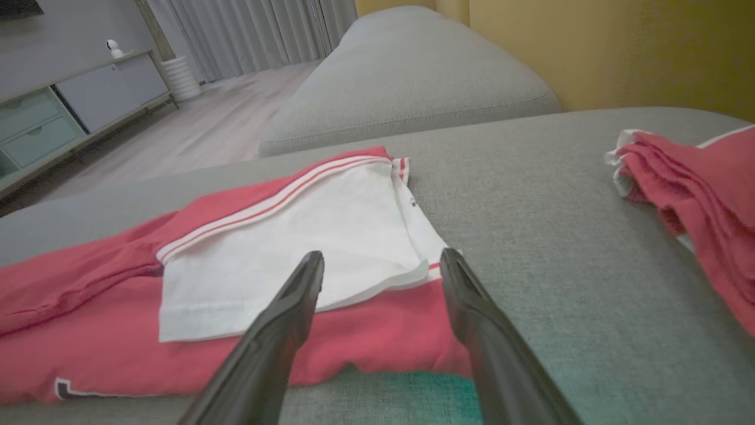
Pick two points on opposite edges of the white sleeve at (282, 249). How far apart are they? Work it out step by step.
True size ~ 15.5 cm
Edge pixels: (163, 283), (421, 210)
Apparent size = sqrt((421 - 163)**2 + (283 - 210)**2) = 268 px
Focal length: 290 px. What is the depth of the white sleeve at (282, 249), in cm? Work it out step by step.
Depth = focal length * true size / apparent size = 290 * 15.5 / 268 = 16.8 cm
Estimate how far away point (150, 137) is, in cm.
199.1
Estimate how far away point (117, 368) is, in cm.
13.9
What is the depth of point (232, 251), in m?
0.18
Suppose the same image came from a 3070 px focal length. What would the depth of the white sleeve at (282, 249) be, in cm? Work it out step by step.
Depth = focal length * true size / apparent size = 3070 * 15.5 / 268 = 177.6 cm
